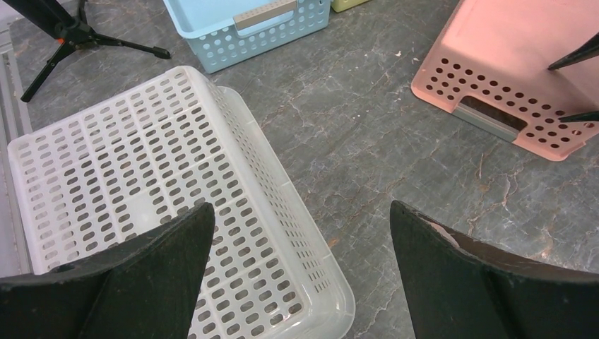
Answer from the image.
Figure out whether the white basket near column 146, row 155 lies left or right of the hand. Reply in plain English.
Easy: left.
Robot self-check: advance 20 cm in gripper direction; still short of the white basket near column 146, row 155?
no
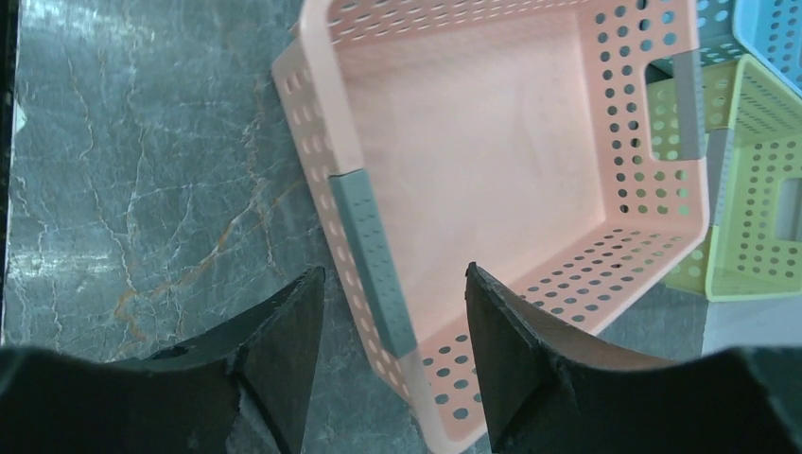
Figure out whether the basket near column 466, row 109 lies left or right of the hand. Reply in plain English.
Easy: right.
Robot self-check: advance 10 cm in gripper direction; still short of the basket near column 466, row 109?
yes
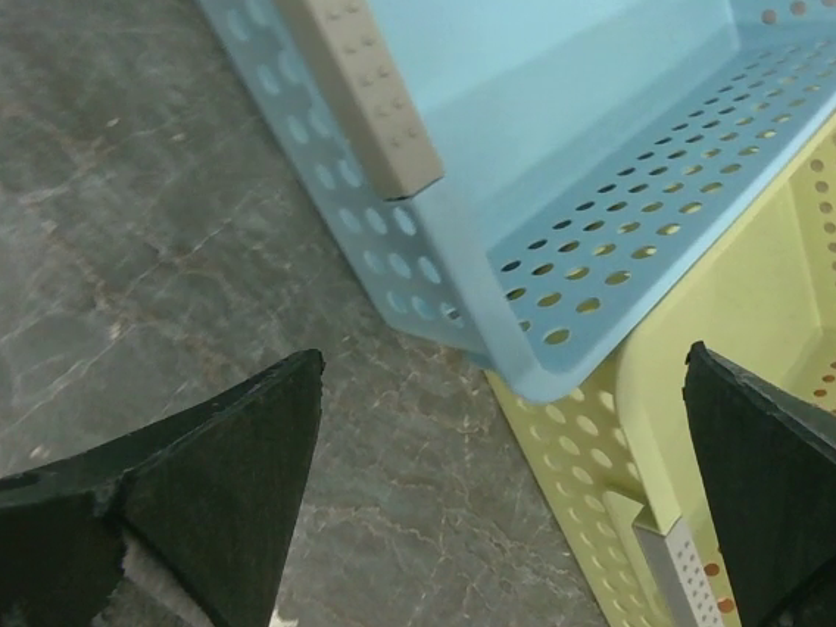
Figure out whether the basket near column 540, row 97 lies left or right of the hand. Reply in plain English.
Easy: right.
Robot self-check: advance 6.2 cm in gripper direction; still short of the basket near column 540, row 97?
yes
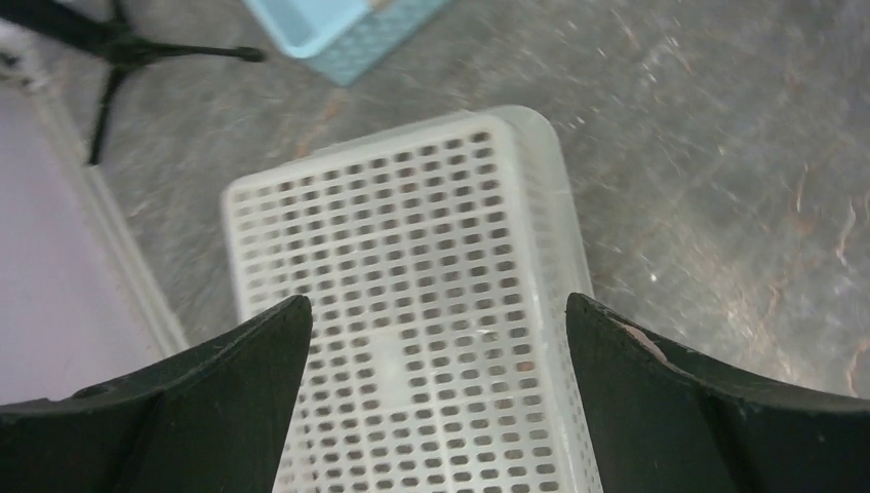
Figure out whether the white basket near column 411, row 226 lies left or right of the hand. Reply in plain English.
Easy: left.
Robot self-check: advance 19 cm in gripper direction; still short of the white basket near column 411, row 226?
no
